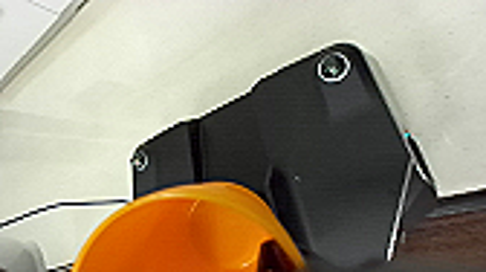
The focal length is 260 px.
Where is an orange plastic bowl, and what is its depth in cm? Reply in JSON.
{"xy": [203, 227], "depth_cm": 16.3}
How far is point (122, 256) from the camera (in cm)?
14.0
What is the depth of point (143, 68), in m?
1.004
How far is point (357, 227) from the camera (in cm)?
39.7
